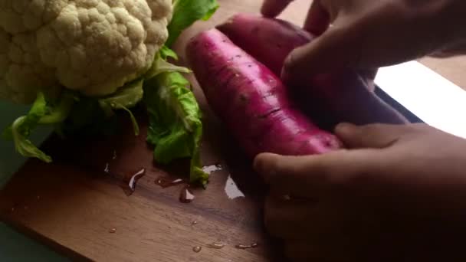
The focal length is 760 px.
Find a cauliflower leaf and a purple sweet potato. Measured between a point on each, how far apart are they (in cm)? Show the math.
Cauliflower leaf: pixel (175, 122), depth ≈ 61.4 cm
Purple sweet potato: pixel (319, 87), depth ≈ 59.6 cm
Gap across the image ≈ 11.9 cm
Depth gap = 61.4 - 59.6 = 1.8 cm
Distance = sqrt(gap across the image^2 + depth gap^2) = sqrt(11.9^2 + 1.8^2) = 12.0 cm
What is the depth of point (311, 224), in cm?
51.6
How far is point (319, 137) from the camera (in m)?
0.56
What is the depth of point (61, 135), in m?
0.61
